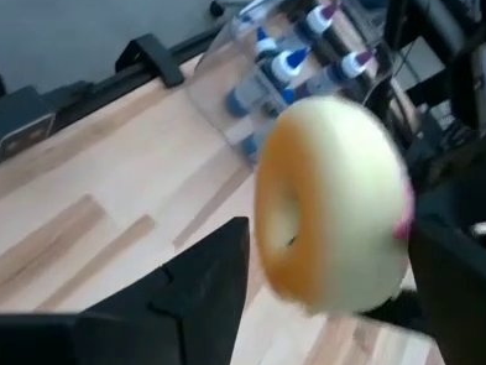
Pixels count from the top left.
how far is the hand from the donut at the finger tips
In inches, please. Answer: 0.5 inches.
